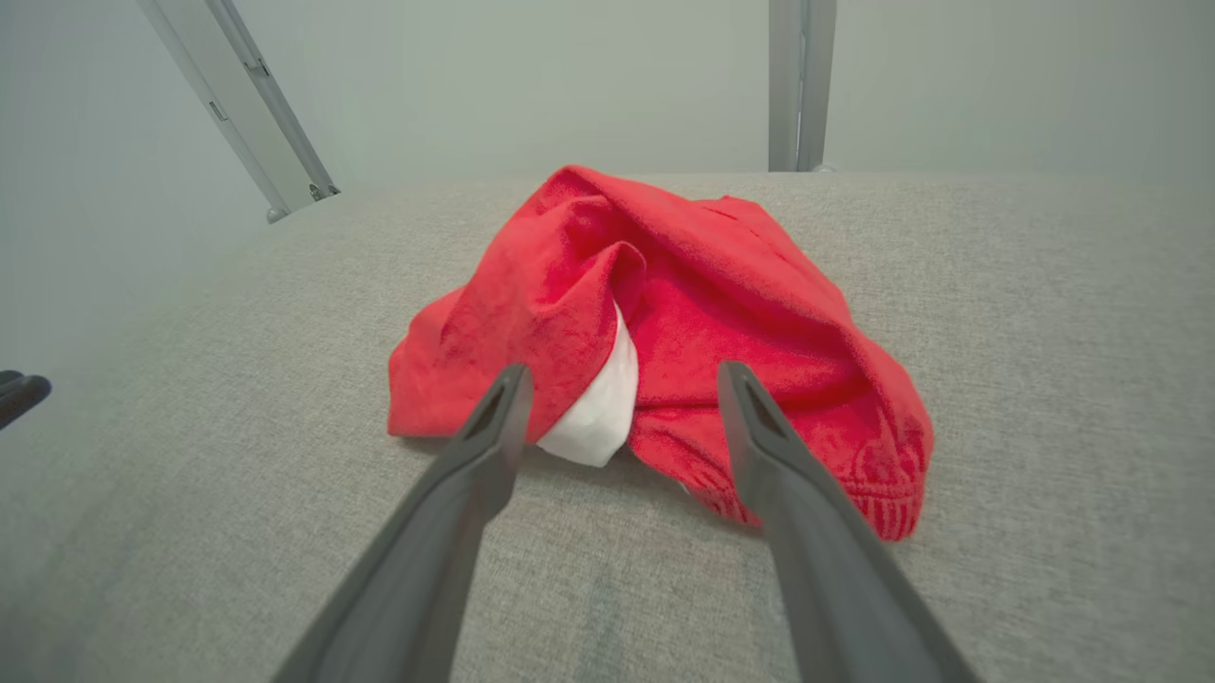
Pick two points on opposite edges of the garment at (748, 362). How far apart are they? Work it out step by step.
Physical size: about 15.5 cm
Opposite edges: (458, 289), (923, 406)
Apparent size = sqrt((923 - 458)^2 + (406 - 289)^2) = 479 px
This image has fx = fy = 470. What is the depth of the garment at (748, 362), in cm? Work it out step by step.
Depth = focal length * physical size / apparent size = 470 * 15.5 / 479 = 15.2 cm
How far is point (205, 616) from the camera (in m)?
0.18
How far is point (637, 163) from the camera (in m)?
0.72
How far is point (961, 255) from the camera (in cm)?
22.7
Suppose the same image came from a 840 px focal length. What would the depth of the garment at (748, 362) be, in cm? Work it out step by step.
Depth = focal length * physical size / apparent size = 840 * 15.5 / 479 = 27.2 cm
